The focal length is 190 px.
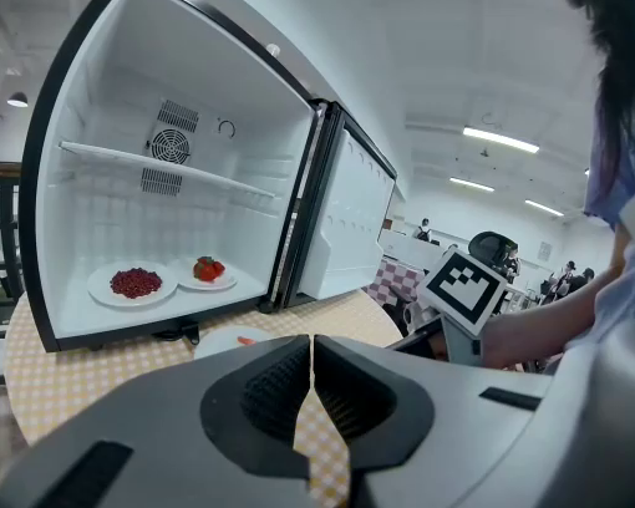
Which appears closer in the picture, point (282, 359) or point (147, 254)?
point (282, 359)

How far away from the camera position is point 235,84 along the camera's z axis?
0.254 meters

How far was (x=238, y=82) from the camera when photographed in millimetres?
250

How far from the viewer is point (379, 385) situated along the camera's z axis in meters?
0.062

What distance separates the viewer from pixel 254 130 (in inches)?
16.15

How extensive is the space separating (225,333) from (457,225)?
576.3 centimetres

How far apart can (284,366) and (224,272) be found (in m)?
0.378

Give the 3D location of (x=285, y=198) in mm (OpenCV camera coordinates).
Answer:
(-66, -115, 376)

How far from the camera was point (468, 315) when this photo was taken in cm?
12.6

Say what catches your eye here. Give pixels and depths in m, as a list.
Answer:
- strawberry (209, 275): 0.349 m

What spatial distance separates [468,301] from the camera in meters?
0.132

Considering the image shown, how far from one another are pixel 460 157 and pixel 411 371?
5.339 m

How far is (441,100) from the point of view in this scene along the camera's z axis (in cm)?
222.7

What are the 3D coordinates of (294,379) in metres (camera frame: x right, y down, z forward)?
(-0.012, 0.067, 0.090)

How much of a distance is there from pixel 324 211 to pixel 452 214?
5.588m

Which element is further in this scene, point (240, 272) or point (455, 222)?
point (455, 222)

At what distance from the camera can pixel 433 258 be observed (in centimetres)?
156.3

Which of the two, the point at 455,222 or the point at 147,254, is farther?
the point at 455,222
